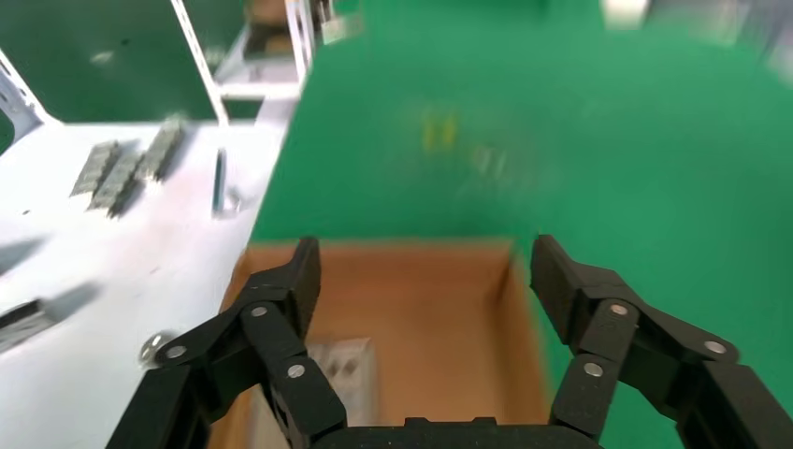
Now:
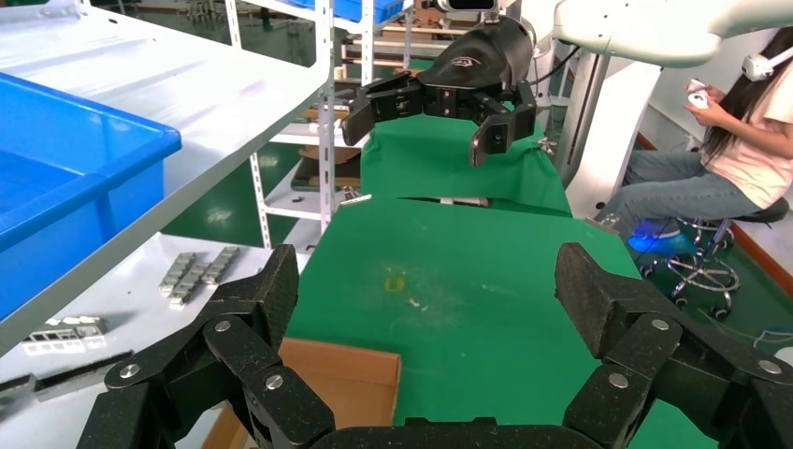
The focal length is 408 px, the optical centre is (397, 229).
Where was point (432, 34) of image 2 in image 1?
out of view
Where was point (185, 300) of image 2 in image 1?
[116, 211]
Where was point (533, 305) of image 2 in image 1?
[665, 140]
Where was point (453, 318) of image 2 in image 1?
[550, 175]
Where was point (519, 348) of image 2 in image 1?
[672, 208]
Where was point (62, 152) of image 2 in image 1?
out of view
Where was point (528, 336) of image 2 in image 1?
[678, 187]
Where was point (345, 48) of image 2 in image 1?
out of view
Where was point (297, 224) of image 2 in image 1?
[264, 104]
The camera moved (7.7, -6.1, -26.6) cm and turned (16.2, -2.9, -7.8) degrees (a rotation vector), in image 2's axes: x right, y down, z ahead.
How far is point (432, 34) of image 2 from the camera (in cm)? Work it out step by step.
Same point in image 1: out of view, so can't triangulate
Depth by eye ≈ 309.7 cm
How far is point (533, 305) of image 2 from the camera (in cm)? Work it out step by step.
Same point in image 1: (665, 140)
Lens distortion: small
Without the rotation = (665, 140) rotated by (-16.2, 2.9, 7.8) degrees = (695, 295)
Disparity in x = 695 - 533 = 162 px
Pixels from centre = 695 - 397 = 298 px
Depth = (focal length * move right - pixels from centre * move ahead) / disparity = (408 * 7.7 - 298 * (-26.6)) / 162 = (3141.6 - (-7926.8)) / 162 = 11068.4 / 162 = 68.3 cm
